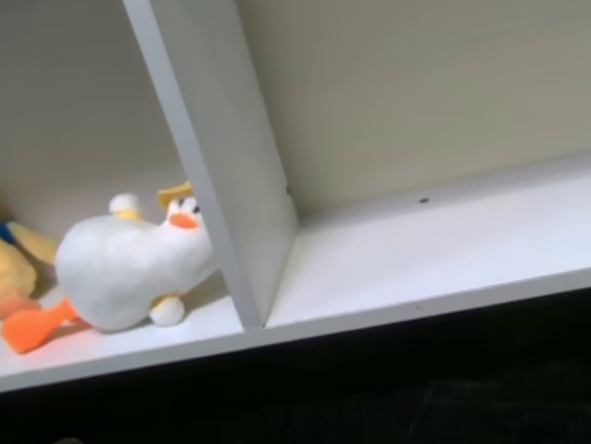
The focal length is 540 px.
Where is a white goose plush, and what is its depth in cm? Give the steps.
Pixel: (131, 262)
Edge pixels: (94, 218), (114, 329)
Apparent size = √((114 - 94)² + (329 - 218)²) = 113 px
Real size ≈ 7.4 cm
Distance from the camera = focal length × real size / apparent size = 540 × 7.4 / 113 = 35.4 cm
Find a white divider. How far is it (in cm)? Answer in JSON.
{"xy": [185, 20], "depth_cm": 28.0}
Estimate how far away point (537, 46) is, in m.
0.438
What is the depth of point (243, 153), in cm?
34.3
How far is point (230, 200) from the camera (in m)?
0.299
